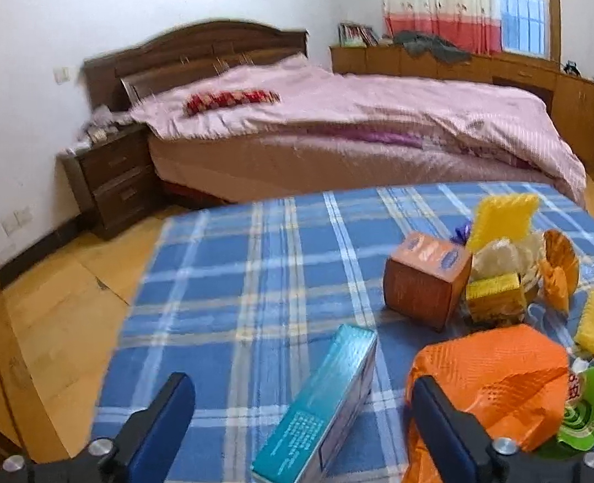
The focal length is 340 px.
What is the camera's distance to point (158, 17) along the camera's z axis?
171.9 cm

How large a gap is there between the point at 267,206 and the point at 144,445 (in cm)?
35.1

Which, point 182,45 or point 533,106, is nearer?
point 533,106

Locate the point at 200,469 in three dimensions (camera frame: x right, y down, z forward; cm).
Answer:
(-5.3, 11.9, 14.6)

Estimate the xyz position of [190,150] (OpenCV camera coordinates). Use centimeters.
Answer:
(-47.3, -41.7, 144.2)

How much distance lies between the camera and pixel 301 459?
108 mm

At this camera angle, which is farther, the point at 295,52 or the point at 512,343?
the point at 295,52

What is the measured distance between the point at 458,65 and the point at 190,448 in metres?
3.357

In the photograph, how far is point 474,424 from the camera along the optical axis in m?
0.072

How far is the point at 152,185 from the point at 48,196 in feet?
2.046

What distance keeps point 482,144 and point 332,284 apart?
0.759 meters

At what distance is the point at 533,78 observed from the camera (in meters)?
2.187

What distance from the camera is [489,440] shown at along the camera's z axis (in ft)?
0.214

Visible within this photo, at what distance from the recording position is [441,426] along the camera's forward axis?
7.7 centimetres

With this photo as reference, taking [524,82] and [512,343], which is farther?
[524,82]

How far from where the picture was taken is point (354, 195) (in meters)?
0.407

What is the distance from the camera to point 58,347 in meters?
0.988

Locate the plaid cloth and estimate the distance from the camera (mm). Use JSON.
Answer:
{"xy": [253, 281], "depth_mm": 282}
